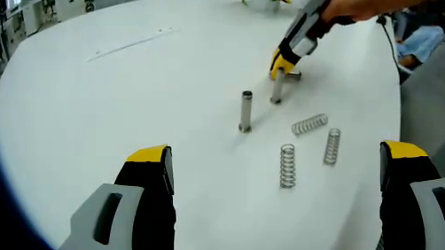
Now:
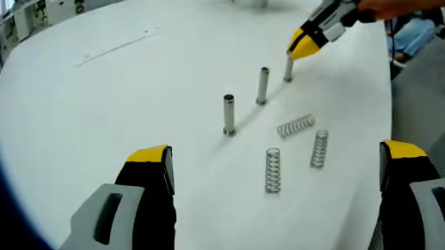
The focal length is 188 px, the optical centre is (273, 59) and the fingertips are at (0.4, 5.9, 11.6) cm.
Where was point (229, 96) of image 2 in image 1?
[247, 92]
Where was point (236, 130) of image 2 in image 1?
[251, 127]
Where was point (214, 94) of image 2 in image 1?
[226, 92]
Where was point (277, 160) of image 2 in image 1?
[292, 156]
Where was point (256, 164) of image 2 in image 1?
[270, 160]
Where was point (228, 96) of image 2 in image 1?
[246, 92]
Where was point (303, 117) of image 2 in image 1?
[316, 116]
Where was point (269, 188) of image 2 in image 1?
[283, 183]
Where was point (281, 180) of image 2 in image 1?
[296, 176]
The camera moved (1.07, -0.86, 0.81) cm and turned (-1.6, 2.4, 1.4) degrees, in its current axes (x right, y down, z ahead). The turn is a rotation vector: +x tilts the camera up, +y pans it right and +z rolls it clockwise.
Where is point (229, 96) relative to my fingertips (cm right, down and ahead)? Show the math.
Match in image 1: (247, 92)
Lens distortion: too large to triangulate
Estimated depth ≈ 19.8 cm
Right of the camera ≈ -4.8 cm
Down from the camera ≈ 4.0 cm
Offset = (right, down, depth) - fingertips = (-4.8, 4.0, 19.8) - (0.4, 5.9, 11.6) = (-5.2, -1.9, 8.2) cm
If I closed now, would that point be between the fingertips? no
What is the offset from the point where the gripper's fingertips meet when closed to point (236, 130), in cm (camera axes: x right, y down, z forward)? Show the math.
Match in image 1: (251, 127)
Lens distortion: small
With the camera's turn undone = (251, 127) rotated by (1.6, -2.4, -1.4) degrees = (245, 122)
Parallax in x = 245 - 236 = 9 px, too small to triangulate
Estimated depth ≈ 22.9 cm
Right of the camera ≈ -4.8 cm
Down from the camera ≈ 9.2 cm
Offset = (right, down, depth) - fingertips = (-4.8, 9.2, 22.9) - (0.4, 5.9, 11.6) = (-5.2, 3.3, 11.3) cm
If I closed now, would that point be between the fingertips? no
